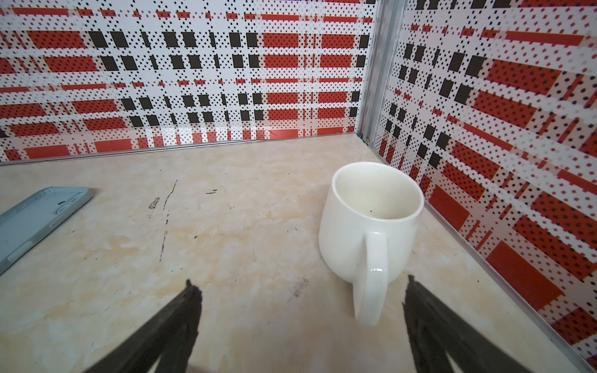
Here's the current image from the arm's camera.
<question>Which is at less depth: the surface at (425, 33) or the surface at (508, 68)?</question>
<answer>The surface at (508, 68)</answer>
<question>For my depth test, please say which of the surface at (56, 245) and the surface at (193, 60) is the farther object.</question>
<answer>The surface at (193, 60)</answer>
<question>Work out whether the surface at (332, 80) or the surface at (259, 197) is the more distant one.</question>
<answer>The surface at (332, 80)</answer>
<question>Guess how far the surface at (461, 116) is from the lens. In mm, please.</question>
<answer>298 millimetres</answer>
